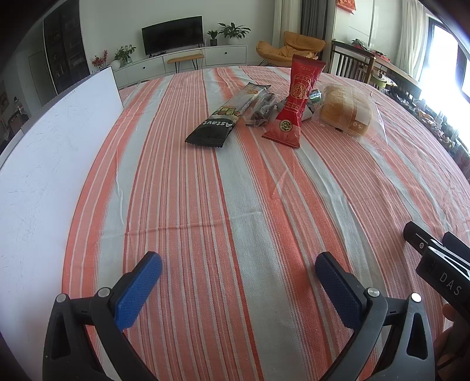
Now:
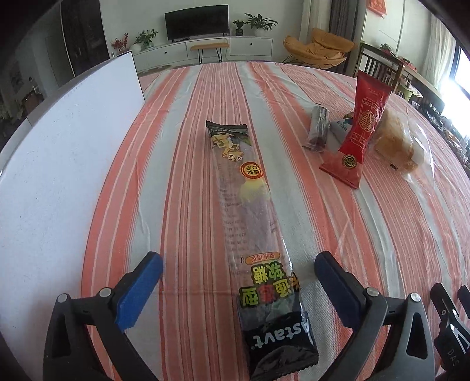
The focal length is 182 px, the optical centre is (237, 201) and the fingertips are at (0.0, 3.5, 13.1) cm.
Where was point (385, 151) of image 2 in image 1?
[328, 118]
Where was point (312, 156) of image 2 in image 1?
[257, 130]
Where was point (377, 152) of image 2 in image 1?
[323, 121]
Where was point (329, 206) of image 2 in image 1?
[268, 160]
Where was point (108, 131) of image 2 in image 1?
[94, 130]
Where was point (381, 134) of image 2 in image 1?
[322, 104]
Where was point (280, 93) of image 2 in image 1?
[237, 89]
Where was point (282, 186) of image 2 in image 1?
[226, 150]
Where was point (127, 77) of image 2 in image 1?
[107, 88]
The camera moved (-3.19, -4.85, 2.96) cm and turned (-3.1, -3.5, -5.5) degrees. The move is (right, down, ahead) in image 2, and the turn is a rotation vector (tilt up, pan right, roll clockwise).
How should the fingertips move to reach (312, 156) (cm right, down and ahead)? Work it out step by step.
Match in image 1: (257, 130)
Lens distortion: too large to triangulate
Depth by eye ~ 16.7 cm
Right of the camera ~ 7.5 cm
Down from the camera ~ -4.5 cm
Offset = (right, down, depth) - fingertips = (7.5, -4.5, 16.7) - (0.0, 3.5, 13.1) = (7.5, -8.0, 3.6) cm
Between the fingers? no
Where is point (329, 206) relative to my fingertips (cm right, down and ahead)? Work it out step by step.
Match in image 1: (268, 160)
Lens distortion: small
With the camera's turn undone = (268, 160) rotated by (3.1, 3.5, 5.5) degrees = (284, 153)
Parallax in y = 153 - 206 = -53 px
Pixels from centre = 153 - 201 = -48 px
Depth = (focal length * move down - pixels from centre * move ahead) / parallax = (182 * (-4.85) - (-48) * 2.96) / (-53) = (-882.7 - (-142.08)) / (-53) = -740.62 / (-53) = 14.0 cm
Right of the camera ~ 7.8 cm
Down from the camera ~ 0.4 cm
Offset = (right, down, depth) - fingertips = (7.8, 0.4, 14.0) - (0.0, 3.5, 13.1) = (7.8, -3.1, 0.9) cm
Between the fingers? no
